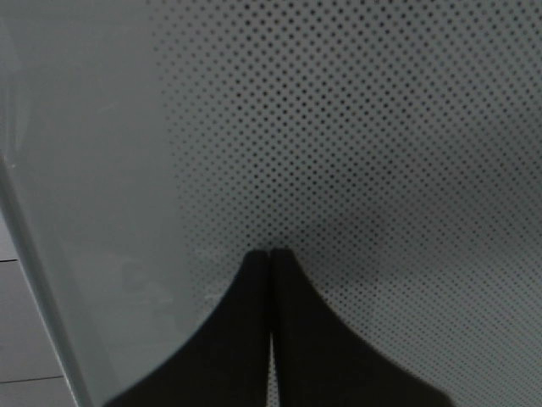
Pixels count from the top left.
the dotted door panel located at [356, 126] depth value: 11.7 cm
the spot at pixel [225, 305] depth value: 8.8 cm
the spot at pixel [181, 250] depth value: 13.6 cm
